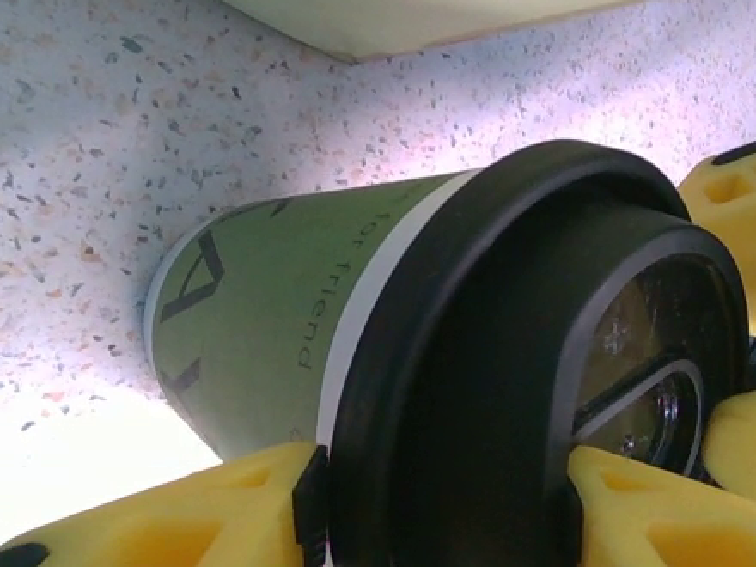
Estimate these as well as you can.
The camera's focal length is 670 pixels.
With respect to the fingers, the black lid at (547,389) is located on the right.
